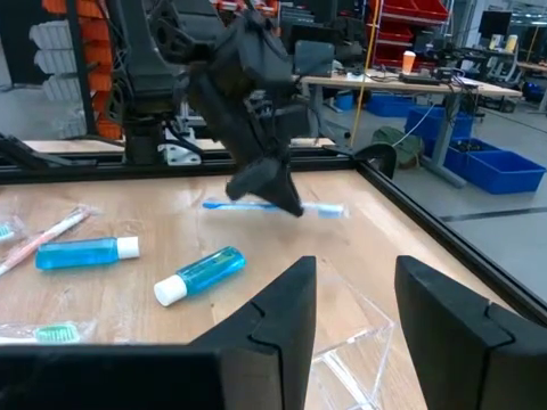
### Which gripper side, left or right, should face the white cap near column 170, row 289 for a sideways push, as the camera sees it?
left

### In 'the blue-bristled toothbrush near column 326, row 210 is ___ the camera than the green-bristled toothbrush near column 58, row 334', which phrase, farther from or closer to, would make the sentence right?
farther from

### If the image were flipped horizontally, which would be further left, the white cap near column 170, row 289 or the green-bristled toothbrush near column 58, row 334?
the white cap

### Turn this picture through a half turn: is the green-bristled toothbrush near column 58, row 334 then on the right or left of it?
right

